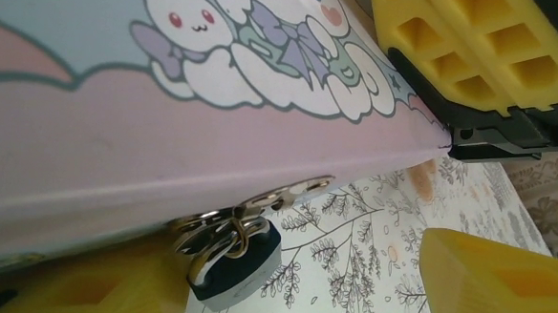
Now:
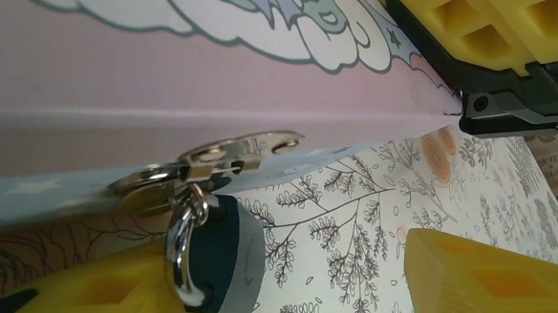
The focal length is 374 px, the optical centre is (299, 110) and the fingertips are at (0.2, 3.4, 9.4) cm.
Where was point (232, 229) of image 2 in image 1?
[263, 256]
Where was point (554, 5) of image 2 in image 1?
[531, 64]
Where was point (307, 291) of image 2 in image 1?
[312, 311]
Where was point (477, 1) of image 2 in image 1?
[467, 57]
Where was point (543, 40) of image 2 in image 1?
[522, 90]
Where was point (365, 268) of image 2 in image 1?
[362, 286]
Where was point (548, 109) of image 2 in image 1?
[527, 143]
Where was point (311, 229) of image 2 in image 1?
[313, 251]
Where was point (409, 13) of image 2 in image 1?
[408, 62]
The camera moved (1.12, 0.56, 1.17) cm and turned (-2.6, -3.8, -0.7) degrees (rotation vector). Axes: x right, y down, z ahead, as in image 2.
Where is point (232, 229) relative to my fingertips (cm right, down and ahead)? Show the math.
In image 1: (263, 256)
Lens distortion: small
With the camera's turn undone = (263, 256) rotated by (2.6, 3.8, 0.7) degrees = (287, 236)
Parallax in x = 287 - 232 = 55 px
Pixels from centre = 287 - 299 = -12 px
Depth = (focal length × move right - pixels from centre × move ahead) / parallax = (374 × 1.12 - (-12) × 1.17) / 55 = (418.88 - (-14.04)) / 55 = 432.92 / 55 = 7.9 cm
Right of the camera = (x - centre x) × depth / focal length = (232 - 299) × 7.9 / 374 = -1.4 cm
Down from the camera = (y - centre y) × depth / focal length = (229 - 110) × 7.9 / 374 = 2.5 cm
From the fingertips = (right, down, depth) - fingertips = (-1.4, 2.5, 7.9) - (0.2, 3.4, 9.4) = (-1.6, -0.9, -1.5) cm
Between the fingers? maybe
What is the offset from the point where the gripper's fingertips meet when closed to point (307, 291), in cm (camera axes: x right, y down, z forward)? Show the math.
In image 1: (312, 311)
Lens distortion: small
With the camera's turn undone = (312, 311) rotated by (2.6, 3.8, 0.7) degrees = (334, 291)
Parallax in x = 334 - 307 = 27 px
Pixels from centre = 334 - 299 = 35 px
Depth = (focal length × move right - pixels from centre × move ahead) / parallax = (374 × 1.12 - 35 × 1.17) / 27 = (418.88 - 40.95) / 27 = 377.93 / 27 = 14.0 cm
Right of the camera = (x - centre x) × depth / focal length = (307 - 299) × 14.0 / 374 = 0.3 cm
Down from the camera = (y - centre y) × depth / focal length = (291 - 110) × 14.0 / 374 = 6.8 cm
From the fingertips = (right, down, depth) - fingertips = (0.3, 6.8, 14.0) - (0.2, 3.4, 9.4) = (0.1, 3.4, 4.6) cm
Between the fingers? no
